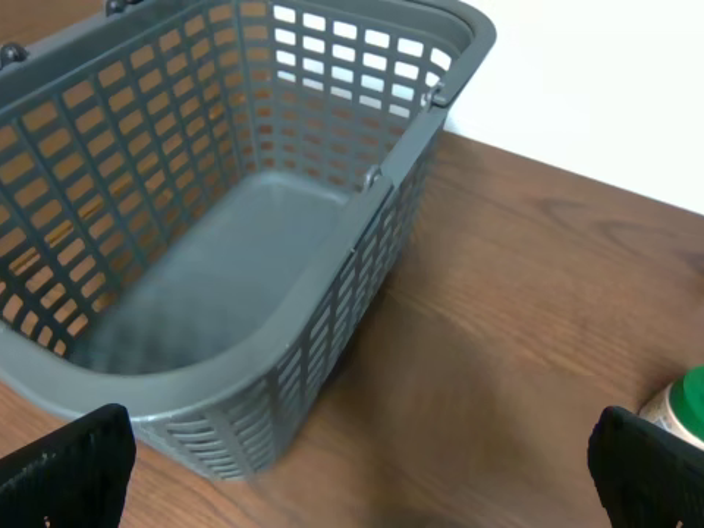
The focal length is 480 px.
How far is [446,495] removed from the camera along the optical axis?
16.38 inches

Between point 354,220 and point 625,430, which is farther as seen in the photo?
point 354,220

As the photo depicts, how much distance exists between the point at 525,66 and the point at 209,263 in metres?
0.492

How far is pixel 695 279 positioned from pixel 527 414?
30.7 centimetres

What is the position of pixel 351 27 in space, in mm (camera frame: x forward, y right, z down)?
(485, -1, -242)

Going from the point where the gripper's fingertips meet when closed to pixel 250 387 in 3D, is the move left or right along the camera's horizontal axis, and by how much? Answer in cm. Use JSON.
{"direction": "left", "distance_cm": 4.0}

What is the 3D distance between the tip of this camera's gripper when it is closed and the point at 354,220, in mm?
151

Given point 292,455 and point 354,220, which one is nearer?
point 354,220

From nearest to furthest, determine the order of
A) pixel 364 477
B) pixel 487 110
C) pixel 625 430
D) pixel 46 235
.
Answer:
pixel 625 430, pixel 46 235, pixel 364 477, pixel 487 110

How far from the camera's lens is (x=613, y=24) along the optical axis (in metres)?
0.559

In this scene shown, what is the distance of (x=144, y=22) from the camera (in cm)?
41.1

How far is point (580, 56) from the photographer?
23.66 inches

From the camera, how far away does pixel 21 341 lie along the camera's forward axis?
0.617ft

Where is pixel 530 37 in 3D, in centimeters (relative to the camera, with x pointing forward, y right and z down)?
(61.5, 23.3, -29.6)

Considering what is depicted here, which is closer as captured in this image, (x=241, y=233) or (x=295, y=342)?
(x=295, y=342)

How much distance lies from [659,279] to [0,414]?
731 mm

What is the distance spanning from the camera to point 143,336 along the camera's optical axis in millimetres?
477

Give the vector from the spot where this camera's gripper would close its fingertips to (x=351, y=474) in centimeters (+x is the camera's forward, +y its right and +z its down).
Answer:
(33.1, -0.1, 15.5)

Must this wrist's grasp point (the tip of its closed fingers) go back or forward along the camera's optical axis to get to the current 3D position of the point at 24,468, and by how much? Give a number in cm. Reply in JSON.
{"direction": "back", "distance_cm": 2.6}

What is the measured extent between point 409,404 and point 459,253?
21.5 centimetres

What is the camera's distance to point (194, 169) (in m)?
0.529

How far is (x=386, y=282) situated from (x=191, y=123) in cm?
27.7

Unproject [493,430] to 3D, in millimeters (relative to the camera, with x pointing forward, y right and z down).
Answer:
(455, 136, 160)

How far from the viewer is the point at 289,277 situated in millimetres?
533

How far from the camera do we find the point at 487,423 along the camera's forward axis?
45.9 cm

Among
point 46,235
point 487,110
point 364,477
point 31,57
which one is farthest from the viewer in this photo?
point 487,110

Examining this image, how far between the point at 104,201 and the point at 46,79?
0.114 meters
